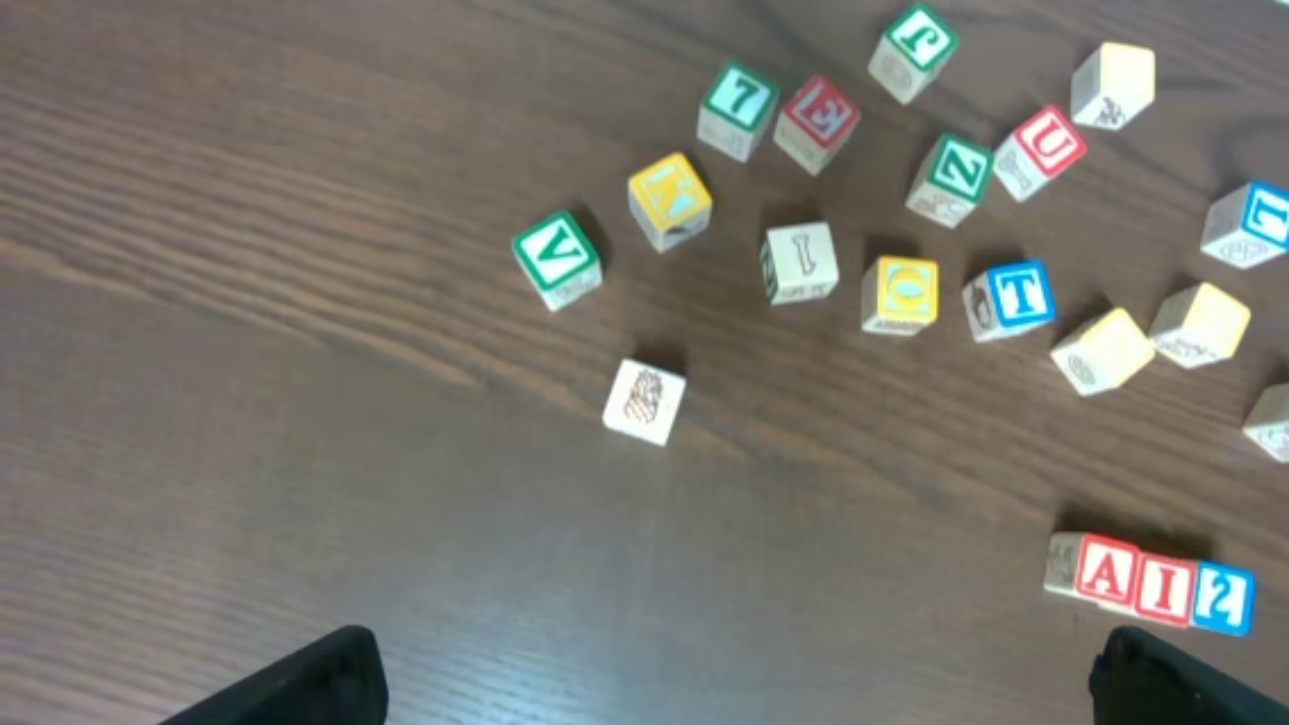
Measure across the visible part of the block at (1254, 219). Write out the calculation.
Actual size ~ 4.4 cm
Edges: (1236, 267), (1268, 184)
Size in the image = sqrt((1268 - 1236)**2 + (267 - 184)**2) = 89 px
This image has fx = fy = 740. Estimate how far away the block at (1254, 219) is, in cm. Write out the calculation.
Depth = focal length * actual size / size in the image = 740 * 4.4 / 89 = 36.6 cm
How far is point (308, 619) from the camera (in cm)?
33.2
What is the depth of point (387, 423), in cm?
34.8
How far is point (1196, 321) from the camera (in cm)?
36.9
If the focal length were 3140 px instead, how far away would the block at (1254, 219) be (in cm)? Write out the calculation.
Depth = focal length * actual size / size in the image = 3140 * 4.4 / 89 = 155.2 cm
